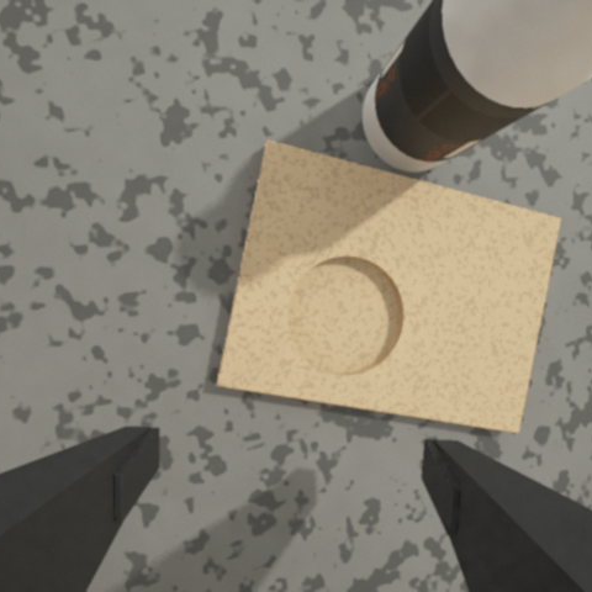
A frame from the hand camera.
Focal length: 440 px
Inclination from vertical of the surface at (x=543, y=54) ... 21°
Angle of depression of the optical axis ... 81°
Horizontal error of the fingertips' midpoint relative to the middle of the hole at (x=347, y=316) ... 1.8 inches
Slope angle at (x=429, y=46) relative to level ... 90°
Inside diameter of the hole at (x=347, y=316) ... 1.8 inches
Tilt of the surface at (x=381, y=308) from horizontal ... 0°
